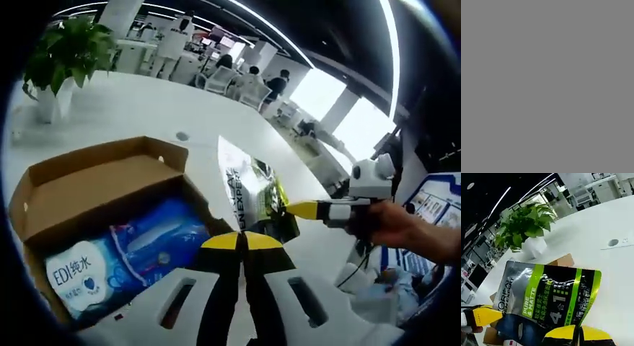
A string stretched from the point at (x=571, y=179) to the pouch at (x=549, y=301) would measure 581 cm.
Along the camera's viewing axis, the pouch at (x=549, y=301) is 14 cm out.
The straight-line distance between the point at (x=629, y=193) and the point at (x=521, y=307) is 285 cm.
